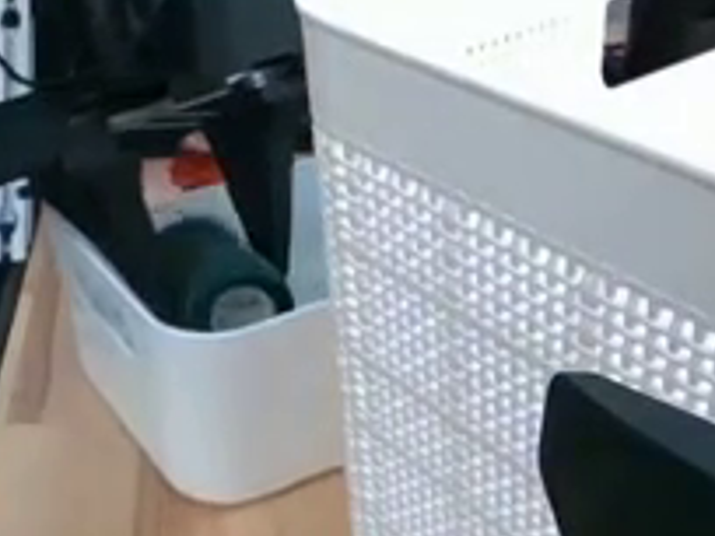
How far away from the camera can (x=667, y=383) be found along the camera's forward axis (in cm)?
18.0

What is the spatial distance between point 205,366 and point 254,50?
0.106 meters

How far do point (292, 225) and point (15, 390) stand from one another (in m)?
0.135

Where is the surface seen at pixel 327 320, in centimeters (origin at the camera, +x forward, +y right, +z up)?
(39.8, -1.2, -1.8)

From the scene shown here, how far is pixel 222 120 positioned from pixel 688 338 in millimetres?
297

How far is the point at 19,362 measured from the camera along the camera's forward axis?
47.3 cm

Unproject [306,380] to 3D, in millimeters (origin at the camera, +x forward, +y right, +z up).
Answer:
(403, -19, -39)

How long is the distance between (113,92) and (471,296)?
225mm

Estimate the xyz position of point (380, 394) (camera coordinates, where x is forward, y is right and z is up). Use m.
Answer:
(0.237, 0.003, -0.026)

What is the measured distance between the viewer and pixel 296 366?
39.7 cm

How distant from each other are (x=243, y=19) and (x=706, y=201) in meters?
0.233

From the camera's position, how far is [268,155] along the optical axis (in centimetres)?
43.4

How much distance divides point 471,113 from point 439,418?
0.217 feet

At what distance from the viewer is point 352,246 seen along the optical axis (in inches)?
8.82

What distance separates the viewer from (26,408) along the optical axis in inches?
17.55

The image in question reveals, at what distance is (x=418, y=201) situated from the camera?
203 millimetres

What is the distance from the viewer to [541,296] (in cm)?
19.2

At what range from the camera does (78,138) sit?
0.378 m
